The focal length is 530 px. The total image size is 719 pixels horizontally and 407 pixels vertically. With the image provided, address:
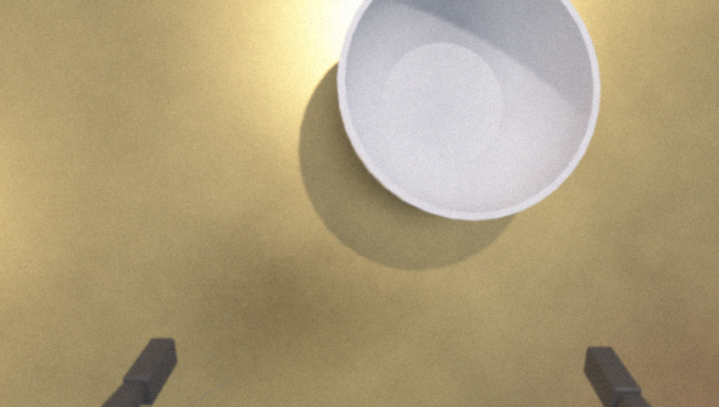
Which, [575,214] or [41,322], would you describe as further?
[575,214]

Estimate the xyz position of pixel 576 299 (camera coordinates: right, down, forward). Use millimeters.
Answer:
(112, 50, 275)

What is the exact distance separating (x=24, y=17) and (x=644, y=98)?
1.007ft

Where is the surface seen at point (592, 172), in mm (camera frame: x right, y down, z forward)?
(121, -16, 277)

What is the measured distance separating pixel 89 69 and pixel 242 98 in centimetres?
7.0

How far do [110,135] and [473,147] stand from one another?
172 mm

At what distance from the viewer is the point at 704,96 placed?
0.941 feet

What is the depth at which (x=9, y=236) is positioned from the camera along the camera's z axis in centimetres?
23.9

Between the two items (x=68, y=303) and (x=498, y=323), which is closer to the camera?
(x=68, y=303)

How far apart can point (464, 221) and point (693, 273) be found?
0.129m

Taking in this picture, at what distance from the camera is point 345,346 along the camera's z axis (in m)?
0.259

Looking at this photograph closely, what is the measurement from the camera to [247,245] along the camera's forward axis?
0.831ft

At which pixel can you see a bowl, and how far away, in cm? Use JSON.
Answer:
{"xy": [469, 100], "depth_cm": 26.5}

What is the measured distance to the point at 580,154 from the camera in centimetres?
22.6

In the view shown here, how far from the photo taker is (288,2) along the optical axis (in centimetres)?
25.8

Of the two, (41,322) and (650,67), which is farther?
(650,67)

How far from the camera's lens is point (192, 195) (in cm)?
25.0

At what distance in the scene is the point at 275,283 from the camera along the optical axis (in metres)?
0.255
